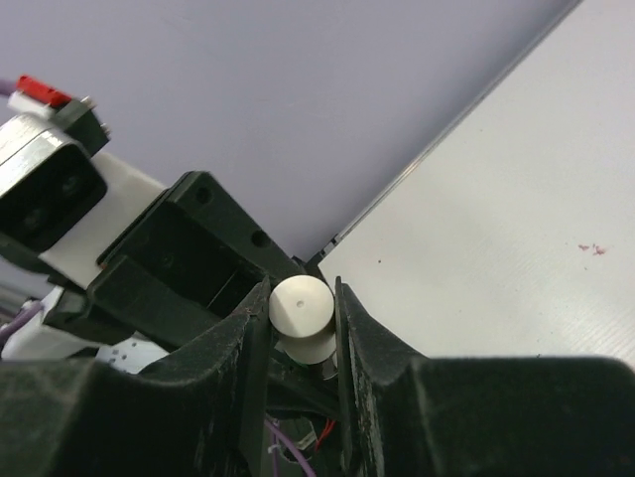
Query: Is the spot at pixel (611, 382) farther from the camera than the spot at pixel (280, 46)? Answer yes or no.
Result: No.
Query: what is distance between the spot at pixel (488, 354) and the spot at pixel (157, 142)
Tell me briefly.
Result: Straight line: 20.2 inches.
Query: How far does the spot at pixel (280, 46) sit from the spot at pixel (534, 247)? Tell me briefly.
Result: Around 16.8 inches.
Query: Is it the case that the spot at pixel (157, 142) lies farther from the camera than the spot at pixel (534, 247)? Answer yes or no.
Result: Yes.
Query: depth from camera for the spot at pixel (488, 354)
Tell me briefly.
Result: Estimated at 16.9 inches.
